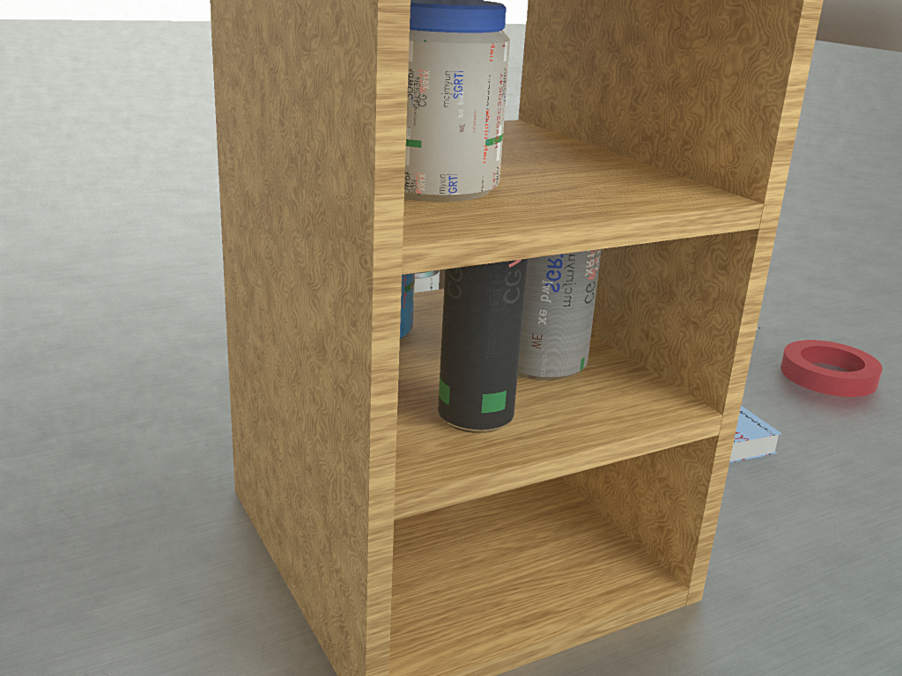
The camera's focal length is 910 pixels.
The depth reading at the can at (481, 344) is 58.1 cm.
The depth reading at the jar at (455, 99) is 52.7 cm.
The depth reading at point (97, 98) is 267.1 cm.
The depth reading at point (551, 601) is 69.5 cm.
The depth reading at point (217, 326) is 118.3 cm.
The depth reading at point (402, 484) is 55.0 cm.
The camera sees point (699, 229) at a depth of 57.4 cm.
